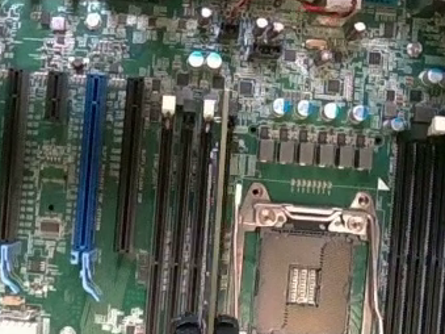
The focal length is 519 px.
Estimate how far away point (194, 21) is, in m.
0.273
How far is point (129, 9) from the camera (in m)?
0.273
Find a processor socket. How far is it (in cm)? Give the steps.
Location: (302, 279)
Endpoints: (230, 270), (377, 283)
Size in the image = √((377 - 230)² + (283 - 270)²) = 148 px
Physical size ≈ 7.8 cm
Distance from the camera = focal length · physical size / size in the image = 519 · 7.8 / 148 = 27.4 cm
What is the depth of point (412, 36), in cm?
27.3
